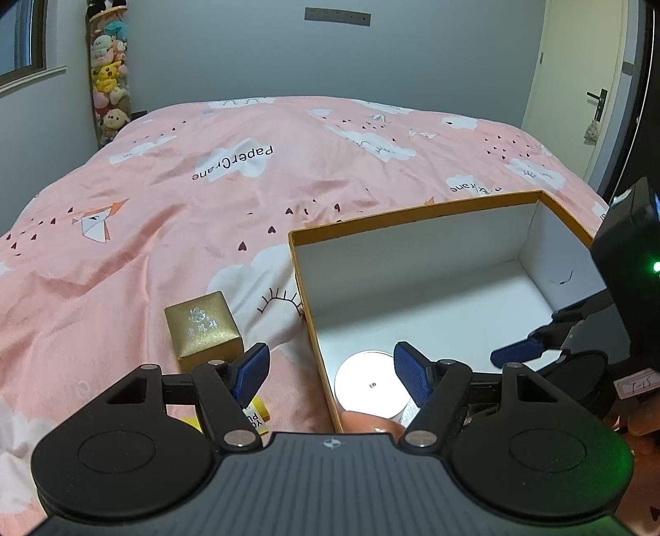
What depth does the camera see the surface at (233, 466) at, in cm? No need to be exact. 5
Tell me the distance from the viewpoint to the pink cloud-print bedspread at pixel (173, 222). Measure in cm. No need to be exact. 38
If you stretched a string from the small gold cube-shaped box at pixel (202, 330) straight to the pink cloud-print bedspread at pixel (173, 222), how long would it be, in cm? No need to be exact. 21
